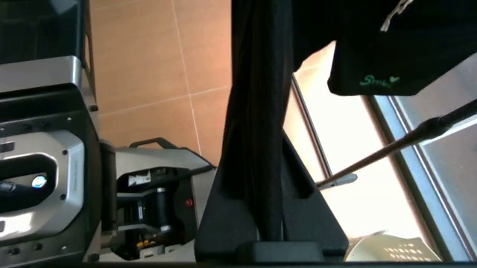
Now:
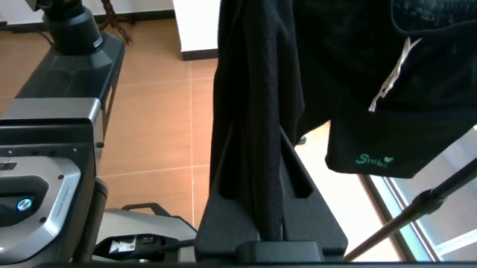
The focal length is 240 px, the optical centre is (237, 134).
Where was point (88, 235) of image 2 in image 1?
[108, 193]
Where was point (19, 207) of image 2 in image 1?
[35, 185]
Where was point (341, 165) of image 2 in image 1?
[344, 88]
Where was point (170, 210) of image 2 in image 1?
[176, 142]
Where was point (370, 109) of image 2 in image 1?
[382, 29]
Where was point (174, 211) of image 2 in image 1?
[180, 142]
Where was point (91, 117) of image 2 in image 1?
[75, 81]
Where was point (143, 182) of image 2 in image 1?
[143, 116]
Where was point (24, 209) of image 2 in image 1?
[41, 187]
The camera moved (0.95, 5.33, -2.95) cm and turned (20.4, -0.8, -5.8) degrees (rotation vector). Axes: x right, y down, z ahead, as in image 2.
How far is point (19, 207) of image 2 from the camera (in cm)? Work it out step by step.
Match in image 1: (35, 185)
Lens distortion: small
With the camera's turn undone = (35, 185) rotated by (-20.4, 0.8, 5.8) degrees = (4, 260)
Parallax in y = 260 - 207 = 53 px
Pixels from centre = 260 - 134 = 126 px
Depth = (focal length * move down - pixels from centre * move ahead) / parallax = (240 * 5.33 - 126 * (-2.95)) / 53 = (1279.2 - (-371.7)) / 53 = 1650.9 / 53 = 31.1 cm
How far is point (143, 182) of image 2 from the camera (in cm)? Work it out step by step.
Match in image 1: (143, 116)
Lens distortion: small
With the camera's turn undone = (143, 116) rotated by (-20.4, 0.8, 5.8) degrees = (142, 193)
Parallax in y = 193 - 182 = 11 px
Pixels from centre = 193 - 134 = 59 px
Depth = (focal length * move down - pixels from centre * move ahead) / parallax = (240 * 5.33 - 59 * (-2.95)) / 11 = (1279.2 - (-174.05)) / 11 = 1453.25 / 11 = 132.1 cm
